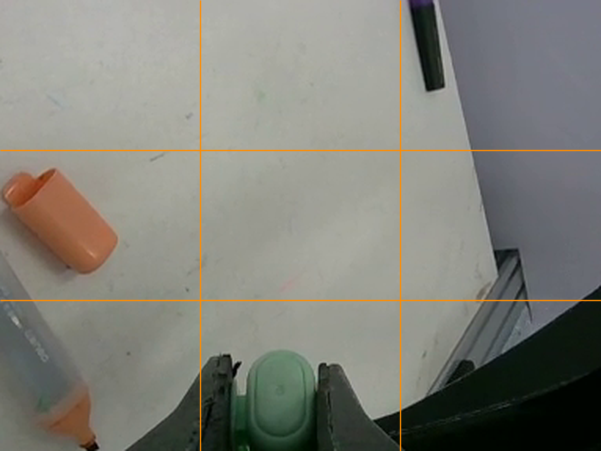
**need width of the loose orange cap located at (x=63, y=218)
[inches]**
It's about 0.9 inches across.

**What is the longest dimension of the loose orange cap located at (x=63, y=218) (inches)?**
I make the loose orange cap located at (x=63, y=218) about 1.8 inches.

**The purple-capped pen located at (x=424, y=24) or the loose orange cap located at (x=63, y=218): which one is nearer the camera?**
Should be the loose orange cap.

